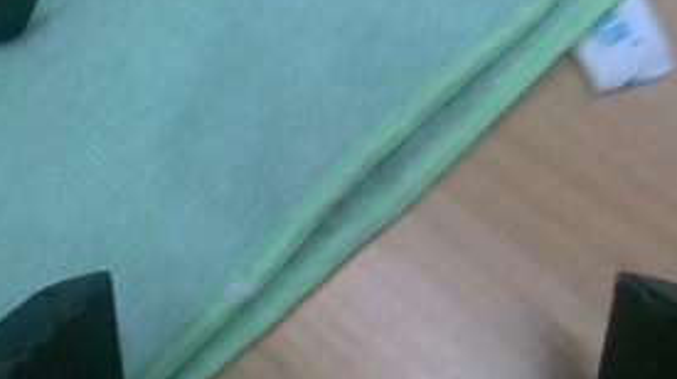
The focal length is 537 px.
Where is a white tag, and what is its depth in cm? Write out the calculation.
Pixel: (624, 38)
Edges: (581, 69), (661, 26)
Apparent size = √((661 − 581)² + (69 − 26)²) = 91 px
True size ≈ 2.4 cm
Distance from the camera = focal length × true size / apparent size = 537 × 2.4 / 91 = 14.2 cm
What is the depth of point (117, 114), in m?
0.132
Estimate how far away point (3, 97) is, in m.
0.137
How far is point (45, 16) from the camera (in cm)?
14.6
